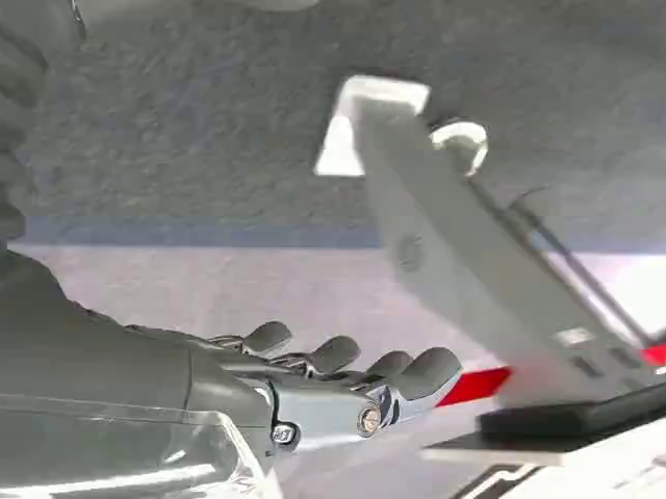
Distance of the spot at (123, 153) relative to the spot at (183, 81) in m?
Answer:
0.26 m
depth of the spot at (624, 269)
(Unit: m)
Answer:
2.83 m
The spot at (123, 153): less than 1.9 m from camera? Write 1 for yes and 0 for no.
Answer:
1
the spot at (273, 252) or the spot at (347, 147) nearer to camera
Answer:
the spot at (347, 147)
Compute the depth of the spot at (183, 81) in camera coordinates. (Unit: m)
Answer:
1.12 m
